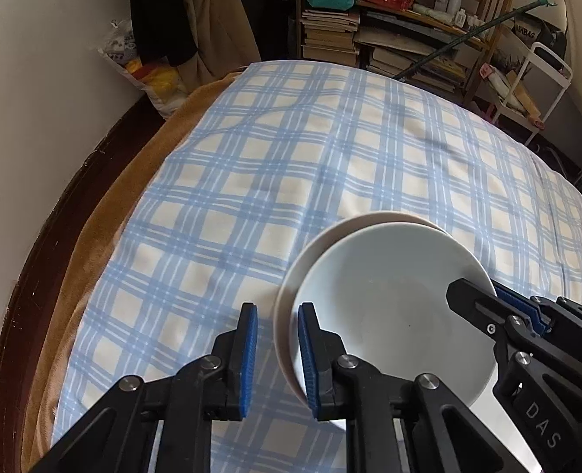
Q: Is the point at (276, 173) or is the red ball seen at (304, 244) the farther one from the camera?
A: I can't tell, because I don't see any red ball.
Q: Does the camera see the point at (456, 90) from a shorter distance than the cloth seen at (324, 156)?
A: no
